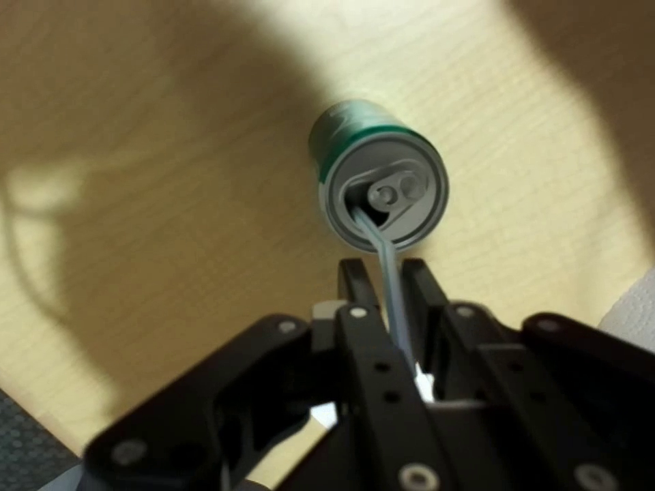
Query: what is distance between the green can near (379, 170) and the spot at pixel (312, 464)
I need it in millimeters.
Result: 148 millimeters
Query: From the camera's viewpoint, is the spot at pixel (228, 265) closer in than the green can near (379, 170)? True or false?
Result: False
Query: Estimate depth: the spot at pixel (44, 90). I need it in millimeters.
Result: 283 millimeters
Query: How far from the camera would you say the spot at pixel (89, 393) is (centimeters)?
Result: 36.3 centimeters
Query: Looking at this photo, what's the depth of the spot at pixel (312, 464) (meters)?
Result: 0.083 meters
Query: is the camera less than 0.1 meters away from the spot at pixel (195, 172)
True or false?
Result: False
